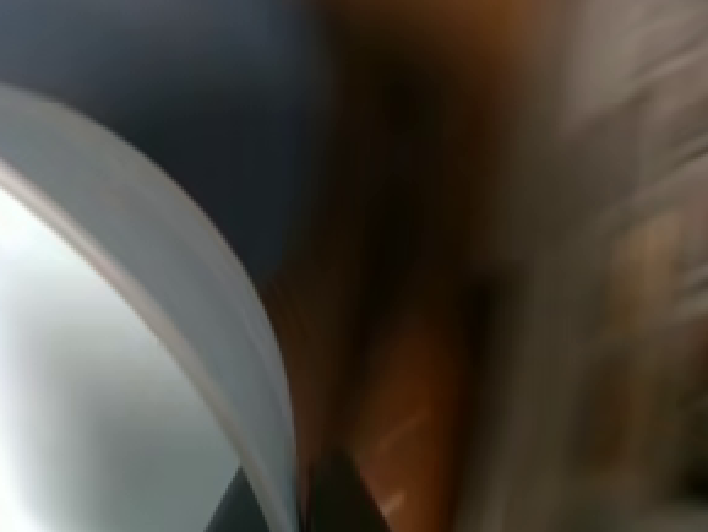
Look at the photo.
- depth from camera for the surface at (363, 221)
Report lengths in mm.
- Close to 299 millimeters.
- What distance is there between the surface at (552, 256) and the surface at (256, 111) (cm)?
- ~12.6 centimeters
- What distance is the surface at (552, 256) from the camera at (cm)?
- About 31.3 centimeters.
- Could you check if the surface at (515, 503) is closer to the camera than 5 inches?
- No.
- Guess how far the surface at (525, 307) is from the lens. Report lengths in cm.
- Estimated at 30.7 centimeters.
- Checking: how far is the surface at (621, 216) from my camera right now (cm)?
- Roughly 32.1 centimeters from the viewpoint.
